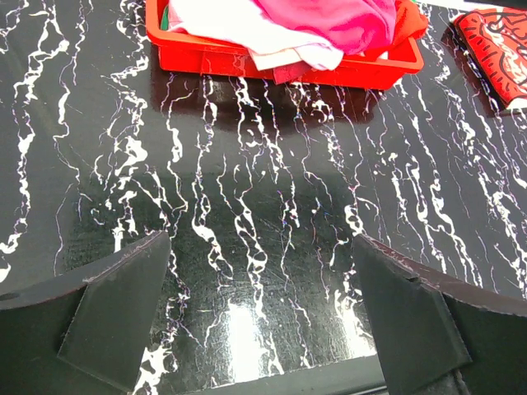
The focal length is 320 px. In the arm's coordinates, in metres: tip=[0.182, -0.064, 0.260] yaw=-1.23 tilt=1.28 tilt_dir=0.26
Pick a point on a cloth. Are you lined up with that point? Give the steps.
Cloth: at (233, 20)
Where the gripper would land if lowered straight down: (204, 299)
Offset right in the picture ≈ -0.002 m
Offset up in the picture ≈ 0.339 m
Picture right, in the arm's axes = (cos(yaw), sin(yaw)) = (cos(-1.23), sin(-1.23)) = (0.334, -0.942)
Picture up, in the arm's axes = (-sin(yaw), cos(yaw)) = (0.942, 0.334)
Move = offset right × picture right + offset up × picture up = -0.002 × (0.334, -0.942) + 0.339 × (0.942, 0.334) = (0.319, 0.115) m
Goal = tip + move = (0.182, -0.064) + (0.319, 0.115) = (0.501, 0.051) m
Length of the move = √(0.319² + 0.115²) = 0.339 m
Lined up (within 0.02 m)? 0.339 ≥ 0.02, so no
